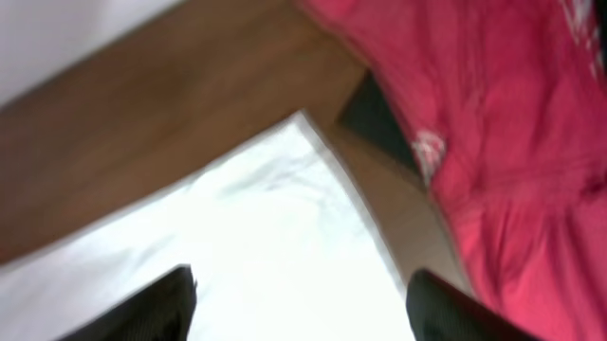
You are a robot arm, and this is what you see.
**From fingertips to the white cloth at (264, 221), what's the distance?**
19.5 centimeters.

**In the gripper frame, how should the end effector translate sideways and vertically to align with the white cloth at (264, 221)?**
Left 3.5 centimeters, down 9.2 centimeters.

